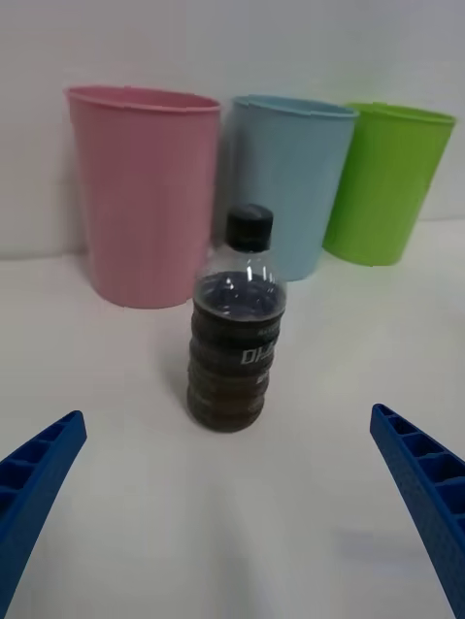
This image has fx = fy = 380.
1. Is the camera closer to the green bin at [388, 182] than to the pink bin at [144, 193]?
no
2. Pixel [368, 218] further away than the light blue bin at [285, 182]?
yes
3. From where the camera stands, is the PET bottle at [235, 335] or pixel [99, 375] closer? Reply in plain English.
That's the PET bottle at [235, 335].
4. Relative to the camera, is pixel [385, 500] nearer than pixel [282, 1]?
yes
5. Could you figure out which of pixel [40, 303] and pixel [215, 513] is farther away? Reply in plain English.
pixel [40, 303]
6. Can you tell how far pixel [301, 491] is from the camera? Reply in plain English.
279 millimeters.
